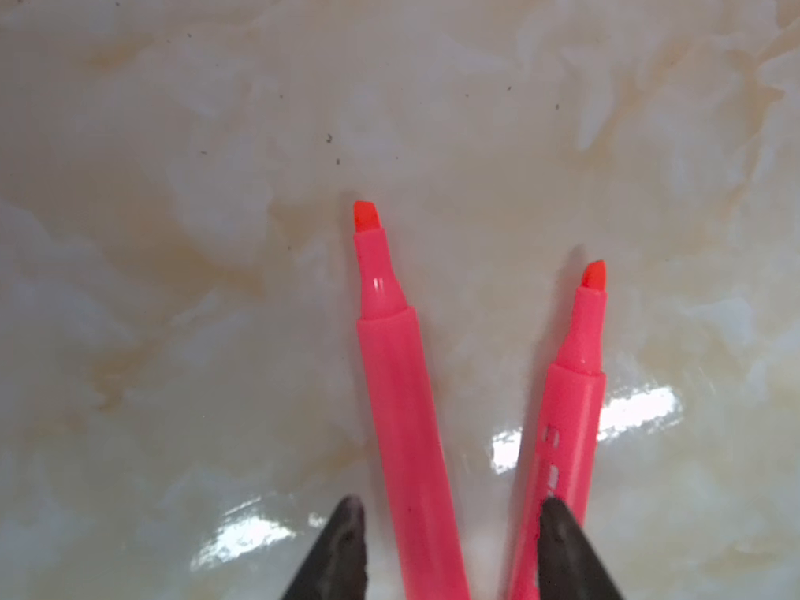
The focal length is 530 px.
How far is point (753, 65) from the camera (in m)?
0.149
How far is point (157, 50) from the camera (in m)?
0.131
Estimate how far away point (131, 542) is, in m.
0.129
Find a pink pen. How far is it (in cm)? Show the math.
Pixel: (564, 435)
Edges: (530, 477), (590, 486)
Span in the image = √((590 - 530)² + (486 - 477)²) = 61 px
Physical span ≈ 1.5 cm
Distance from the camera = focal length × physical span / span in the image = 530 × 1.5 / 61 = 13.0 cm
